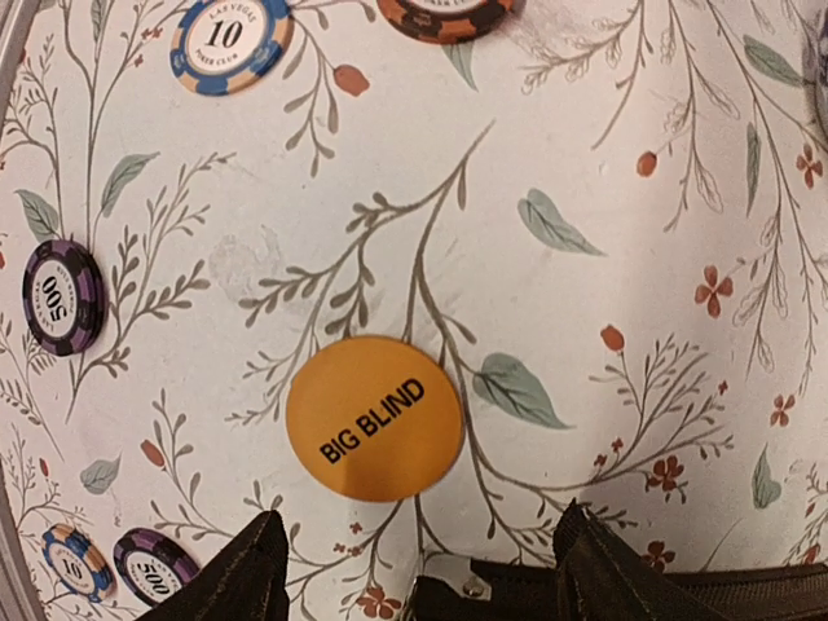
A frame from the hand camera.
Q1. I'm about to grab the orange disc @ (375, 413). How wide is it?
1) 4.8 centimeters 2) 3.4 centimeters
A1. 1

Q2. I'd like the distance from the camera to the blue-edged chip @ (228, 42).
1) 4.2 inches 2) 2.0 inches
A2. 1

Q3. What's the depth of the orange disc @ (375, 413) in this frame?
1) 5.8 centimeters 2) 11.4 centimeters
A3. 2

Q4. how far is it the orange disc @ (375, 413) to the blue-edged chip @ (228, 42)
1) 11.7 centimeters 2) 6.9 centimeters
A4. 1

